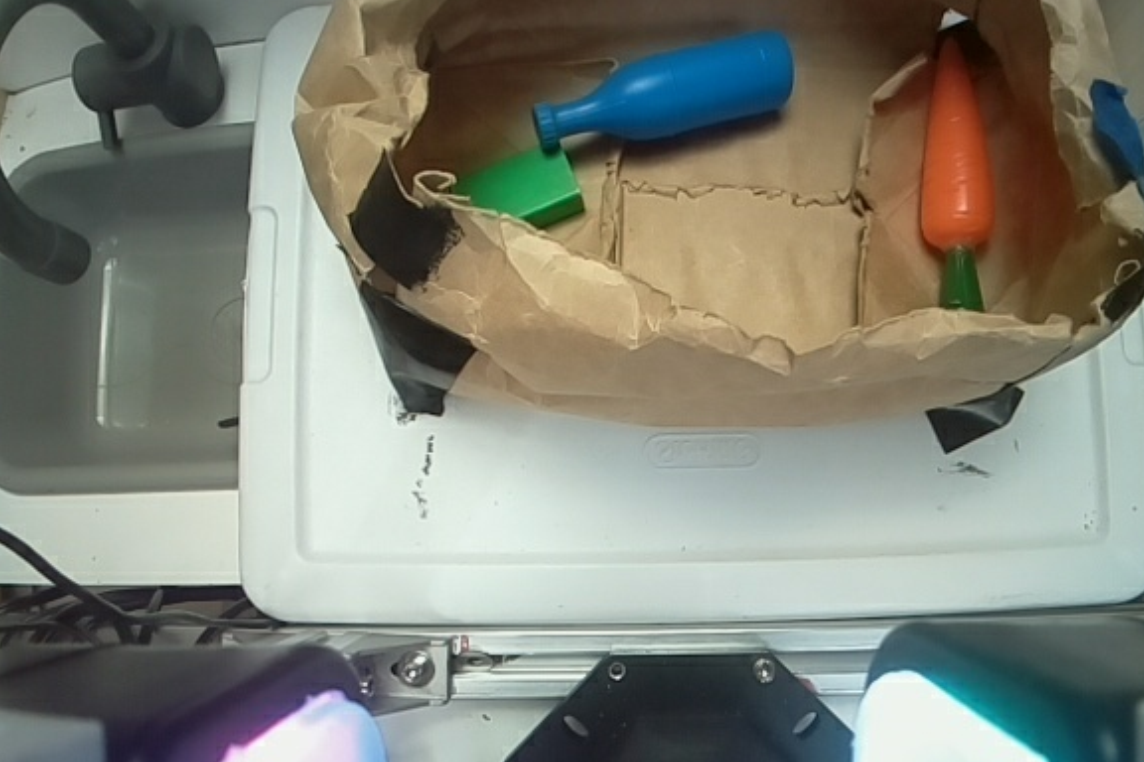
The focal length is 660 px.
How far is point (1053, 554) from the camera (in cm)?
27.7
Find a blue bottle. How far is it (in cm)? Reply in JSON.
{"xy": [670, 94], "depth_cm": 26.5}
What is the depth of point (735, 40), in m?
0.269
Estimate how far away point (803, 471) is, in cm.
28.2
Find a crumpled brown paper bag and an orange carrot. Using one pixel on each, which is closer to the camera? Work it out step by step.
Crumpled brown paper bag: pixel (588, 304), depth: about 16.7 cm
Orange carrot: pixel (956, 157), depth: about 26.8 cm
Compare the depths: 16.7 < 26.8
Answer: crumpled brown paper bag
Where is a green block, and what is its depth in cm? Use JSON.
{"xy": [521, 185], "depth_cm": 27.6}
